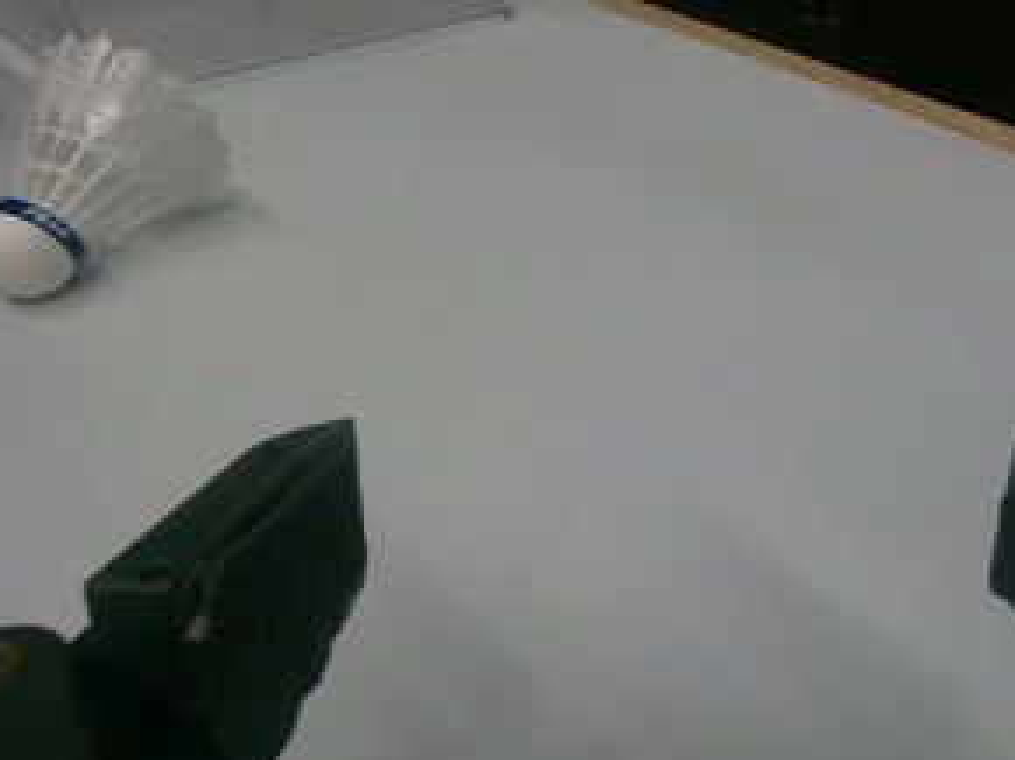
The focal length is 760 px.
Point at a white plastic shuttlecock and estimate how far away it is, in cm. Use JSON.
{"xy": [124, 152], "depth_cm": 23.7}
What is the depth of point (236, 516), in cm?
6.7
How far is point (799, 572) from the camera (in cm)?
18.7
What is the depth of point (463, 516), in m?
0.191
